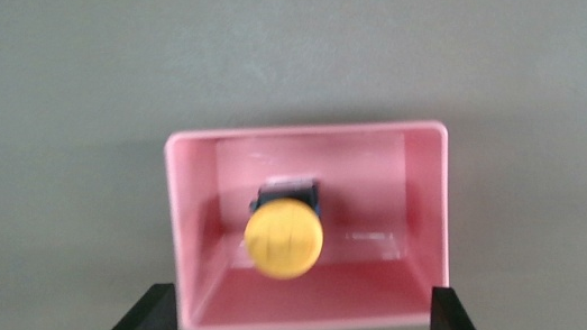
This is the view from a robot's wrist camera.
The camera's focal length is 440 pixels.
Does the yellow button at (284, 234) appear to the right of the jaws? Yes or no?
no
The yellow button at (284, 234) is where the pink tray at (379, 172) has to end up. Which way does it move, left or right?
left
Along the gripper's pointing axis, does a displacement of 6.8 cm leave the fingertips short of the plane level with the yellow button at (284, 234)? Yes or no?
no
